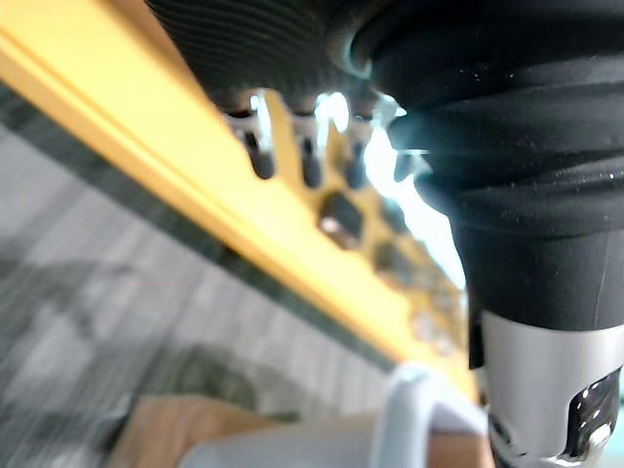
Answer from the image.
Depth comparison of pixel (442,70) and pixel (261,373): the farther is pixel (261,373).
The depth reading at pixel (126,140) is 36.5 centimetres.
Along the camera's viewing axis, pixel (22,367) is 36.7 centimetres out.
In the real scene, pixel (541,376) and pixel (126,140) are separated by 44.7 centimetres, point to point.
